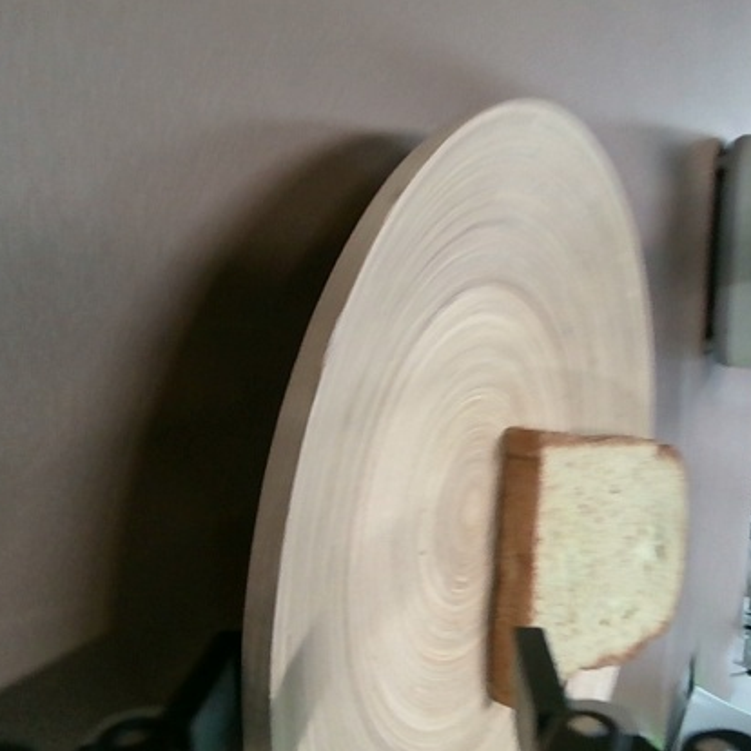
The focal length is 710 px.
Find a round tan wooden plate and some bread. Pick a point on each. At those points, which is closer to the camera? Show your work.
Round tan wooden plate: pixel (485, 302), depth ≈ 25.3 cm
Bread: pixel (594, 507), depth ≈ 31.4 cm
Depths: 25.3 < 31.4
Closer: round tan wooden plate
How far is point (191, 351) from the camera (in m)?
0.167
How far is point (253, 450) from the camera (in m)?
0.187
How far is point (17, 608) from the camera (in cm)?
13.7
